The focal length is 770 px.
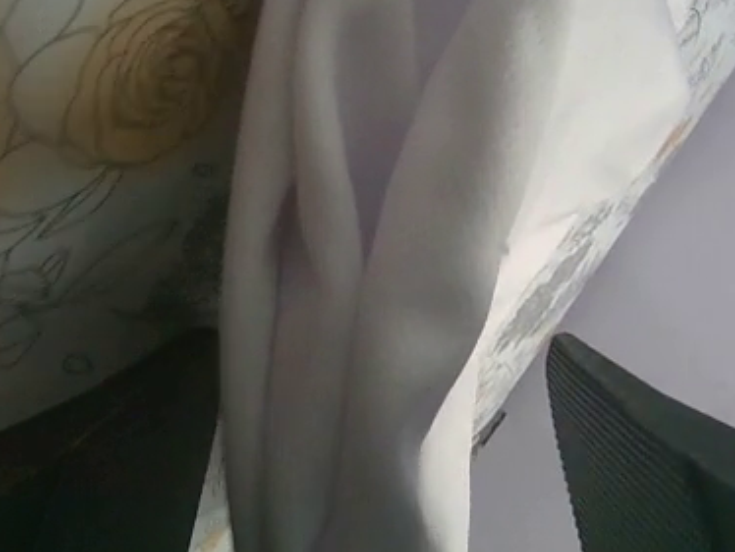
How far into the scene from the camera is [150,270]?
0.402 ft

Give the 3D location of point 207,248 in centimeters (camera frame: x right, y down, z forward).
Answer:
(-2.7, -0.5, 13.3)

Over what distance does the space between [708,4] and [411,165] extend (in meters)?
0.341

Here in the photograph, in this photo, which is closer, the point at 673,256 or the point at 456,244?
the point at 456,244

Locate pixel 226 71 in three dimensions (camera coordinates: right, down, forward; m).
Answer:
(-0.020, -0.029, 0.107)

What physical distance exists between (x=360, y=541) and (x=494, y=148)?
0.061 meters

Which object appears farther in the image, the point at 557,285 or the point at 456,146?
the point at 557,285

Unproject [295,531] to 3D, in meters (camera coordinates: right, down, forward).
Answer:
(-0.010, 0.036, 0.109)

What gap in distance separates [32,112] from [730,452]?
0.087 metres

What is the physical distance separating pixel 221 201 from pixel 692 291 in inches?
27.71

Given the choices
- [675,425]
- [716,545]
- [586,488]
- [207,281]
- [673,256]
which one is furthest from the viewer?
[673,256]

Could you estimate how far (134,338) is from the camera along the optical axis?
0.432 ft

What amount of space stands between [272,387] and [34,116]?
50 mm

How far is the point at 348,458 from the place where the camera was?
10.7cm

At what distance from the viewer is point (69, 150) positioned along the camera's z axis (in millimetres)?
93

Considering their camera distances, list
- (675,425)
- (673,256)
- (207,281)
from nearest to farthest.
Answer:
1. (675,425)
2. (207,281)
3. (673,256)

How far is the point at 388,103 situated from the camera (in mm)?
101

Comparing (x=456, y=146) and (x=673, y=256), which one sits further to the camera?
(x=673, y=256)

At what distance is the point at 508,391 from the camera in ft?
2.602

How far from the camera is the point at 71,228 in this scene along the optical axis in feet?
0.334

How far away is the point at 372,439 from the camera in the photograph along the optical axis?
0.106m

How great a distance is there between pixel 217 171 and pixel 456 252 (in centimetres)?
4.3

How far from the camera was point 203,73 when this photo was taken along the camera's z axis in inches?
4.08
